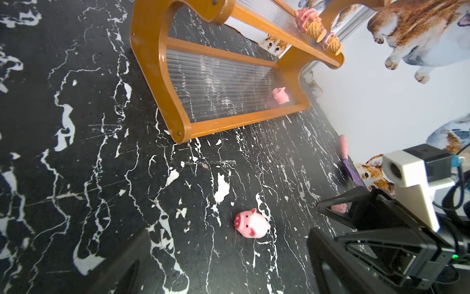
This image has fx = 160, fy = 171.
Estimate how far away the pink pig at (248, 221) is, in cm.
20.4
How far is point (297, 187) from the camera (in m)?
0.35
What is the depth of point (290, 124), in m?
0.48
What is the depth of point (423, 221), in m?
0.19
